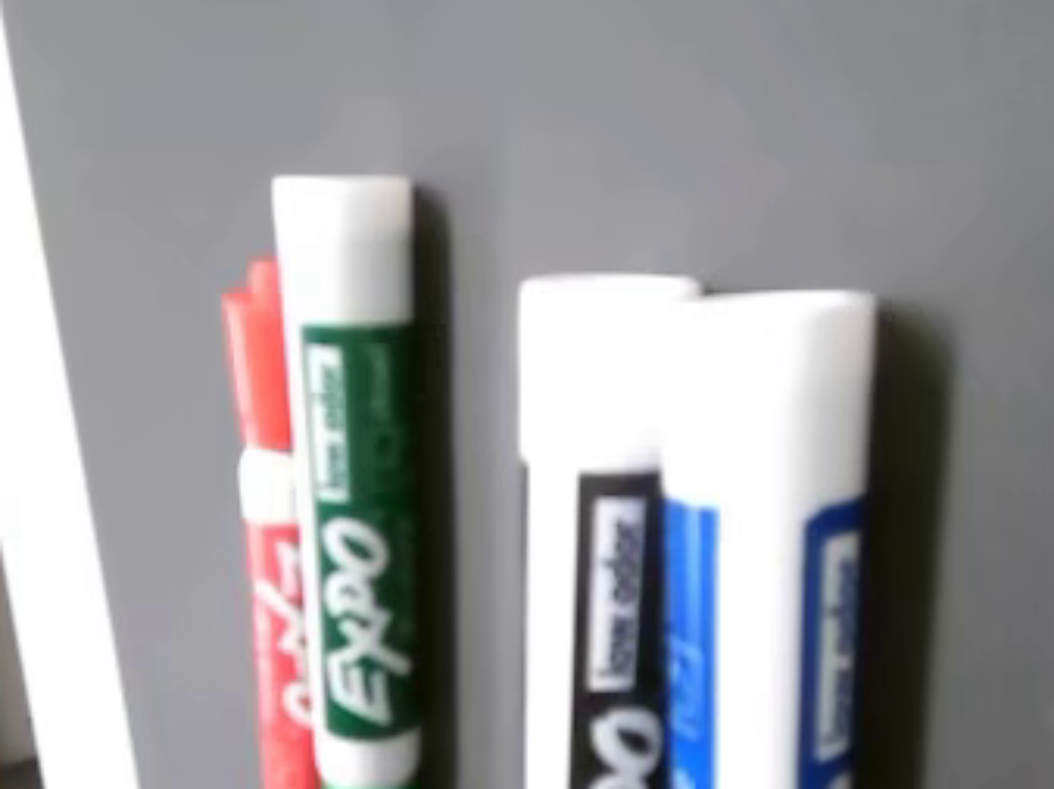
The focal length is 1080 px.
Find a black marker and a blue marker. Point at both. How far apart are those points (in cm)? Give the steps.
Black marker: pixel (594, 665), depth ~ 11.7 cm
Blue marker: pixel (768, 734), depth ~ 9.9 cm
Difference in the image plane ~ 1.5 cm
Depth difference = 11.7 - 9.9 = 1.8 cm
Distance = sqrt(difference in the image plane**2 + depth difference**2) = sqrt(1.5**2 + 1.8**2) = 2.3 cm
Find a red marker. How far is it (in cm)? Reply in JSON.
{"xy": [266, 640], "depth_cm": 18.4}
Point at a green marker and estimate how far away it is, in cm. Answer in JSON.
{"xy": [360, 572], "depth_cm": 16.0}
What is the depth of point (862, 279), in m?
0.10
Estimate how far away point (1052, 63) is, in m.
0.08
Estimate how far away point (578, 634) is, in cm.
11.6
